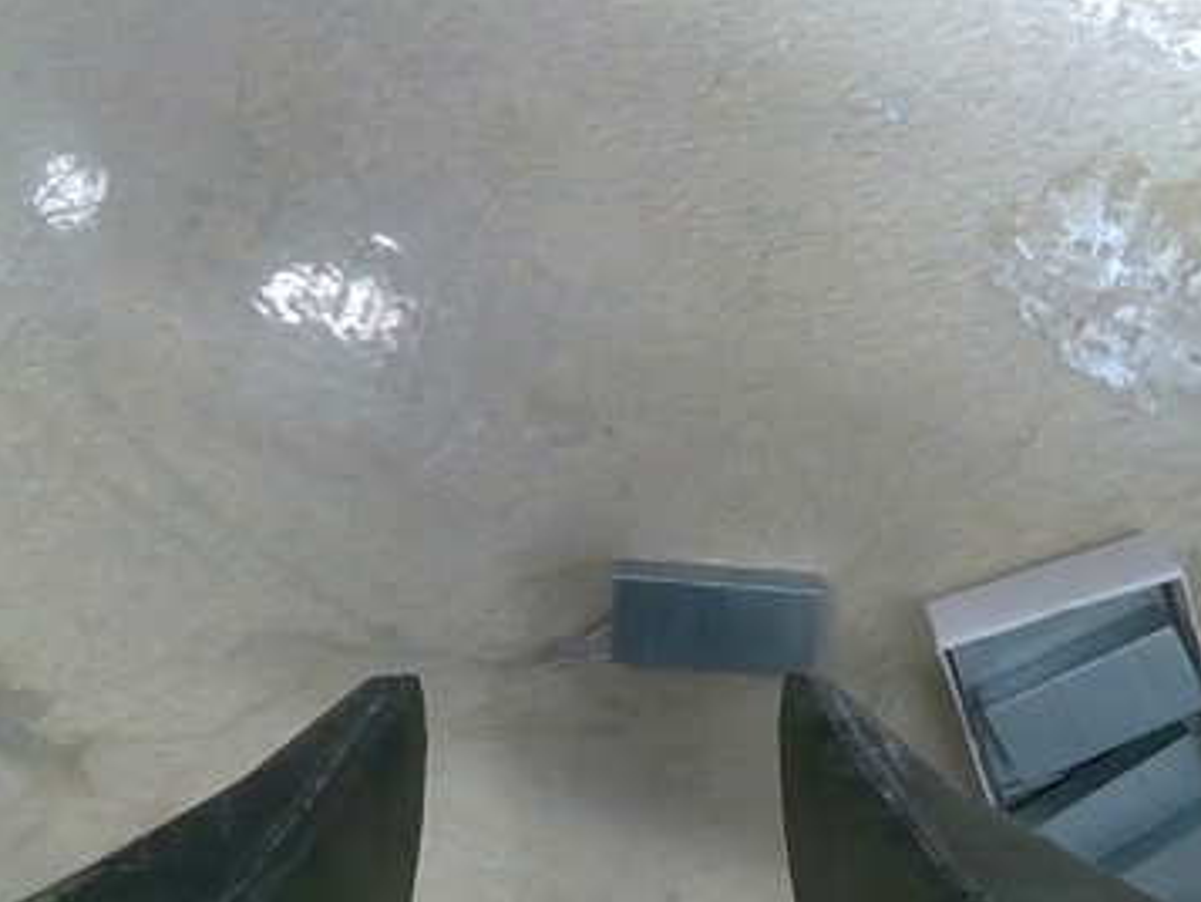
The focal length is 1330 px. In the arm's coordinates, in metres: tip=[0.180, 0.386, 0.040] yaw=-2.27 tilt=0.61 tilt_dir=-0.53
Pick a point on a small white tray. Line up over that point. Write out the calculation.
Small white tray: pixel (1098, 735)
Where the gripper would land: (626, 629)
Gap right in the picture ≈ 0.060 m
Gap up in the picture ≈ -0.009 m
Picture right, in the arm's axes = (cos(yaw), sin(yaw)) = (cos(-2.27), sin(-2.27)) = (-0.644, -0.765)
Picture up, in the arm's axes = (-sin(yaw), cos(yaw)) = (0.765, -0.644)
Move = gap right × picture right + gap up × picture up = 0.060 × (-0.644, -0.765) + (-0.009) × (0.765, -0.644) = (-0.046, -0.040) m
New position = tip + move = (0.180, 0.386) + (-0.046, -0.040) = (0.134, 0.346) m
Length of the move = √((-0.046)² + (-0.040)²) = 0.061 m
Lined up before moving (within 0.02 m)? 0.061 ≥ 0.02, so no
